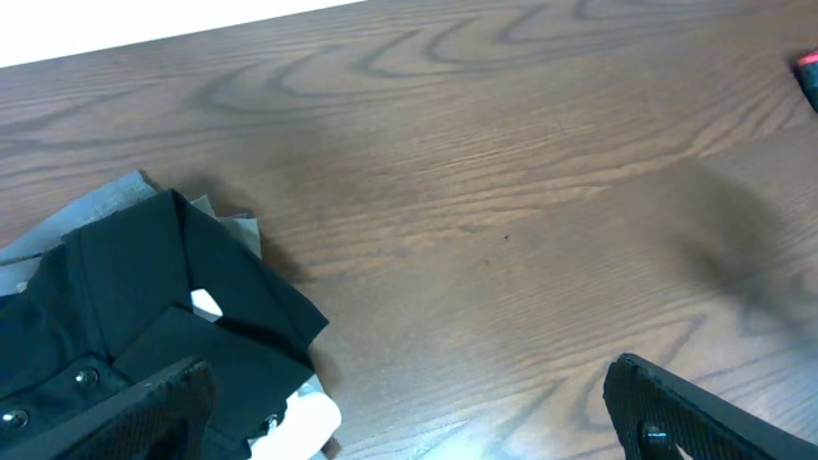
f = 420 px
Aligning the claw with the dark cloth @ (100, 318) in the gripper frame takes 21 cm left and 10 cm down.
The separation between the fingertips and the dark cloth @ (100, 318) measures 27 cm.
